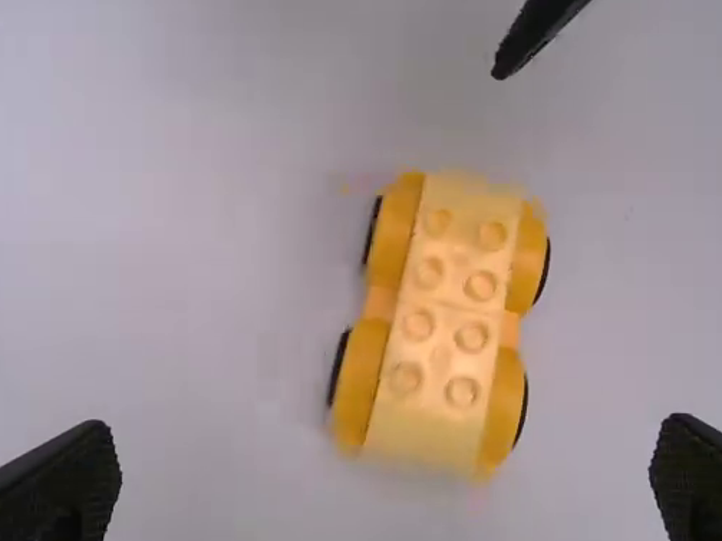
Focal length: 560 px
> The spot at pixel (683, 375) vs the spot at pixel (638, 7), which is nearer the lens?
the spot at pixel (683, 375)
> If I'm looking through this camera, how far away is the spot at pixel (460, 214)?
17.2 cm
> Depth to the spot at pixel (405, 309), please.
16.8 cm
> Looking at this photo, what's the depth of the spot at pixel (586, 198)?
21.5 cm
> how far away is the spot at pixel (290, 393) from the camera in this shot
19.9 cm
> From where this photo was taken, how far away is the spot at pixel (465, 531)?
18.9 cm
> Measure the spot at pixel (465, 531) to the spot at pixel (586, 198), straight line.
13.0 cm
